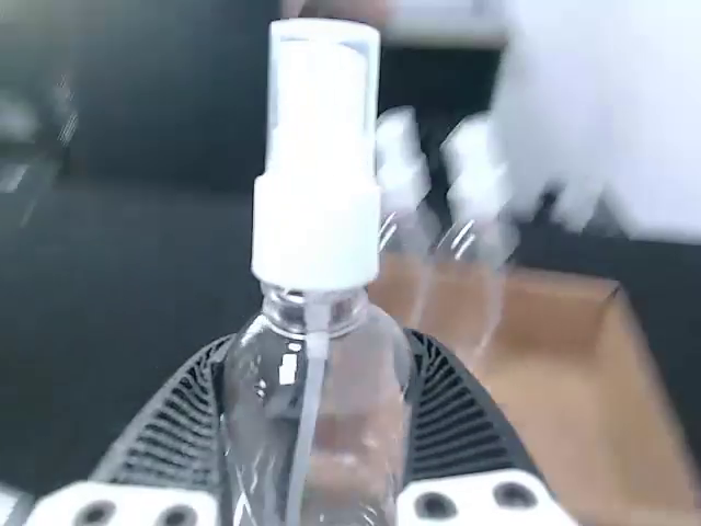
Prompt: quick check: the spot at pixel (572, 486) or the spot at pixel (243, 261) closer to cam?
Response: the spot at pixel (572, 486)

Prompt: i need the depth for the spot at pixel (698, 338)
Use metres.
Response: about 0.330 meters

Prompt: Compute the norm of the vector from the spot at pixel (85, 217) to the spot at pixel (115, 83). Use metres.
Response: about 0.359 meters

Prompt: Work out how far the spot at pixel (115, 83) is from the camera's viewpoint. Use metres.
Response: about 0.752 meters

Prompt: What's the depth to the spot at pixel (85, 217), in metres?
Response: about 0.485 meters

